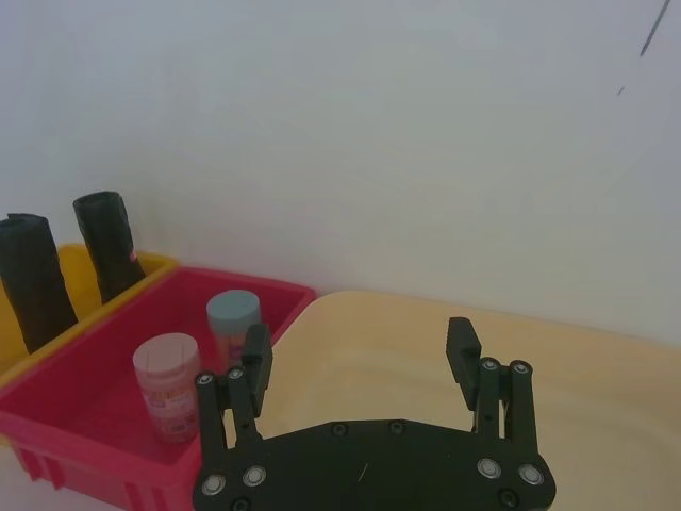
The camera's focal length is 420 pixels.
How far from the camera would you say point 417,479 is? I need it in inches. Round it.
4 inches from the camera.
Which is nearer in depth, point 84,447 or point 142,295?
Point 84,447 is closer.
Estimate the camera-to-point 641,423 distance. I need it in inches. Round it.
About 14 inches from the camera.
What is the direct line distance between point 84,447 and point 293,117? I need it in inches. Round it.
Roughly 12 inches.
